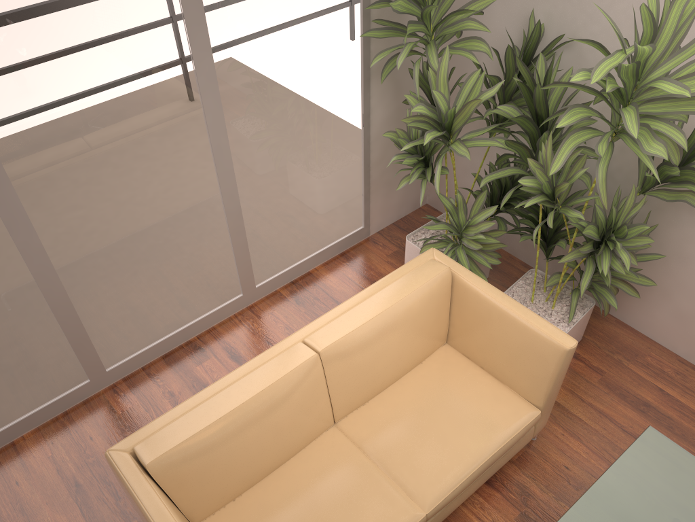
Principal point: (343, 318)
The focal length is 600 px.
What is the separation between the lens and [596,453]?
3.06 meters

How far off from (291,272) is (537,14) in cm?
204

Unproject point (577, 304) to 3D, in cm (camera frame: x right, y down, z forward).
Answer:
(133, -8, 340)

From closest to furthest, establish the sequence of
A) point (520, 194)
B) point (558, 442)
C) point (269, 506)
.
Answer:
1. point (269, 506)
2. point (558, 442)
3. point (520, 194)

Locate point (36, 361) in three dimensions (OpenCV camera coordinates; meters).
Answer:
(-1.55, 0.22, 3.04)

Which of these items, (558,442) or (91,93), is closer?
(91,93)

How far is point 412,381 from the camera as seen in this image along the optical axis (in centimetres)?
291

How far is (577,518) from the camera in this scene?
2.25 meters

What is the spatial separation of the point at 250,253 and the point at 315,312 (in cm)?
56

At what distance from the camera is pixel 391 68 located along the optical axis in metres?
3.15

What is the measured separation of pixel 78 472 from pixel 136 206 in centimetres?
139

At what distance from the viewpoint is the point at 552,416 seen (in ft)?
10.6

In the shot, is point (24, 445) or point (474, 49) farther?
point (24, 445)

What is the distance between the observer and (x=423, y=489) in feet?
8.24

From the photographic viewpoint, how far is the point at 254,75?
116 inches

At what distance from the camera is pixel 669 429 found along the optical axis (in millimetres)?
3148

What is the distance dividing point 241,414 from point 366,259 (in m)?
2.07

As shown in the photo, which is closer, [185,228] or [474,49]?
[474,49]

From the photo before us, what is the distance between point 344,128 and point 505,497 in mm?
2244

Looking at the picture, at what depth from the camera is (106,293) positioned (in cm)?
309

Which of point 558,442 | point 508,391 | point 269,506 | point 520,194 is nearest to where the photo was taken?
point 269,506

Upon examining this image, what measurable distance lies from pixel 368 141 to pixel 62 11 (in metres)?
1.93

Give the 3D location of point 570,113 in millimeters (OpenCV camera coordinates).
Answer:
(854, -770, 2250)
